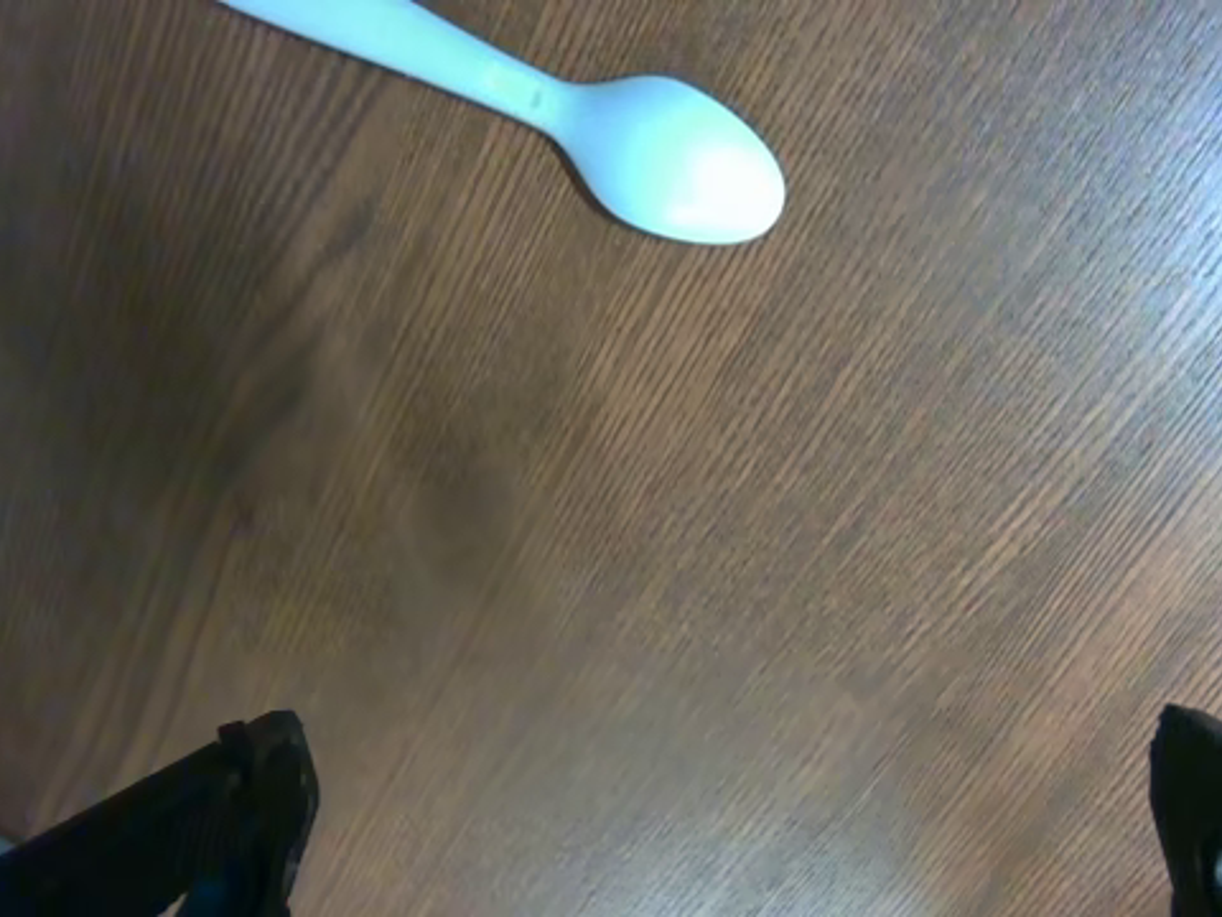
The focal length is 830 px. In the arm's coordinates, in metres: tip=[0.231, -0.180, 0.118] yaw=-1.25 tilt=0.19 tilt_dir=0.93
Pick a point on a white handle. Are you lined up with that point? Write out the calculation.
White handle: at (523, 87)
Going straight down, the gripper lands at: (767, 458)
Offset right in the image ≈ -0.058 m
Offset up in the image ≈ 0.091 m
Image right, in the arm's axes = (cos(yaw), sin(yaw)) = (cos(-1.25), sin(-1.25)) = (0.315, -0.949)
Image up, in the arm's axes = (-sin(yaw), cos(yaw)) = (0.949, 0.315)
Move = offset right · image right + offset up · image up = -0.058 · (0.315, -0.949) + 0.091 · (0.949, 0.315) = (0.068, 0.084) m
Goal = tip + move = (0.231, -0.180) + (0.068, 0.084) = (0.299, -0.096) m
Length of the move = √(0.068² + 0.084²) = 0.108 m
Lined up (within 0.02 m)? 0.108 ≥ 0.02, so no
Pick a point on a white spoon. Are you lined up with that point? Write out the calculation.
White spoon: at (675, 164)
Going straight down, the gripper lands at: (767, 458)
Offset right in the image ≈ -0.021 m
Offset up in the image ≈ 0.073 m
Image right, in the arm's axes = (cos(yaw), sin(yaw)) = (cos(-1.25), sin(-1.25)) = (0.315, -0.949)
Image up, in the arm's axes = (-sin(yaw), cos(yaw)) = (0.949, 0.315)
Move = offset right · image right + offset up · image up = -0.021 · (0.315, -0.949) + 0.073 · (0.949, 0.315) = (0.063, 0.043) m
Goal = tip + move = (0.231, -0.180) + (0.063, 0.043) = (0.294, -0.137) m
Length of the move = √(0.063² + 0.043²) = 0.076 m
Lined up (within 0.02 m)? 0.076 ≥ 0.02, so no
